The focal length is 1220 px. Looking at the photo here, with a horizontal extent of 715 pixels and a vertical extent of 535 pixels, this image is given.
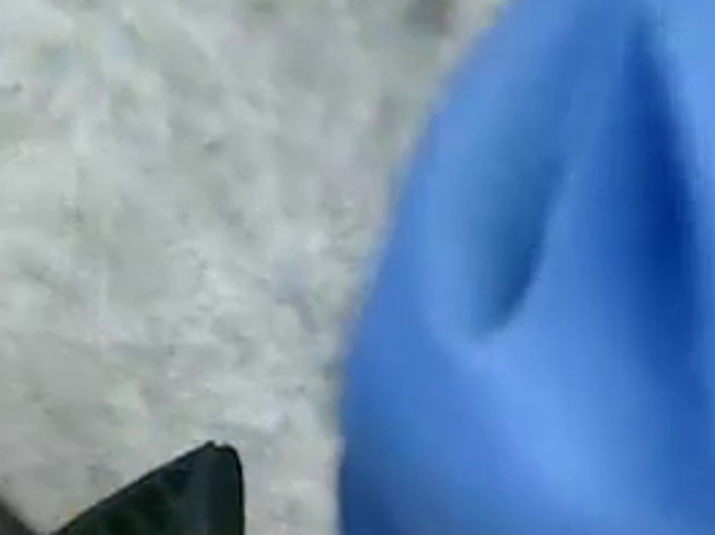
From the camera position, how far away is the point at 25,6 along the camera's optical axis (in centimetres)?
10.7

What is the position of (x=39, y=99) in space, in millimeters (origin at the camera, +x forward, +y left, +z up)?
(115, 30, 16)

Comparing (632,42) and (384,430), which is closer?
(632,42)

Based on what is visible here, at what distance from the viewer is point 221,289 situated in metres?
0.127

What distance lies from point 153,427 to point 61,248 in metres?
0.030

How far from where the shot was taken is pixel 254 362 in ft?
0.440

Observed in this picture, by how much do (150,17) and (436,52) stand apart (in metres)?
0.025

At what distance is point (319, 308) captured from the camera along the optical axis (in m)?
0.125

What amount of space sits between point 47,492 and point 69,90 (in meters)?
0.073

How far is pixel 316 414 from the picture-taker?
0.138 meters

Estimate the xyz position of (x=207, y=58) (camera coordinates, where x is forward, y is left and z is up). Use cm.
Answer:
(10.6, 1.3, 1.8)

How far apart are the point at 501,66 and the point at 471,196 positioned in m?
0.013

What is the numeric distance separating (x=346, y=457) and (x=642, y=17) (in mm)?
67

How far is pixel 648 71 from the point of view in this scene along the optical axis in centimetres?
9.3

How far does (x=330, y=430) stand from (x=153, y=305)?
0.025 meters

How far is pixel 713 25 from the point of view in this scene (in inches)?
3.46

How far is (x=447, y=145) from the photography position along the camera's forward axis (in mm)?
104

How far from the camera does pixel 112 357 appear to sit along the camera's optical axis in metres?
0.141

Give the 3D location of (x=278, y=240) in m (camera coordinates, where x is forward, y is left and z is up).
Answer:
(0.120, 0.008, 0.003)
